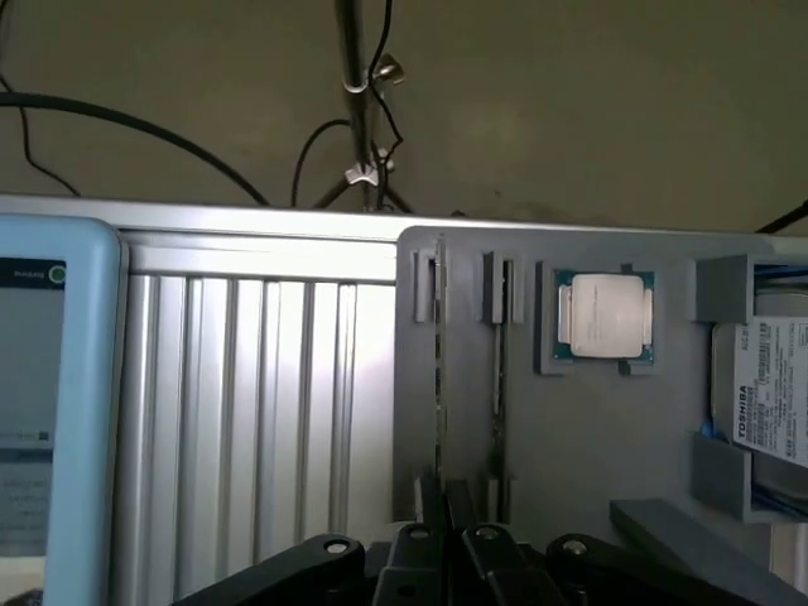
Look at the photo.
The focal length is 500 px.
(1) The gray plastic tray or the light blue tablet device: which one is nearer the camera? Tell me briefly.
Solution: The light blue tablet device, it seems.
